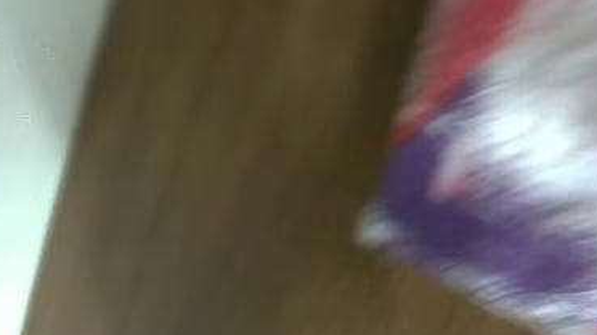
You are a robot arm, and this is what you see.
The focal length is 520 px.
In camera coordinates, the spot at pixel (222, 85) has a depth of 10.8 in.
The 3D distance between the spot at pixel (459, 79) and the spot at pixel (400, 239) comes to 2.7 in.
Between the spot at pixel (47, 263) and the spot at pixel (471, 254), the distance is 12.8 in.
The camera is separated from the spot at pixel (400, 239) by 8.7 in.
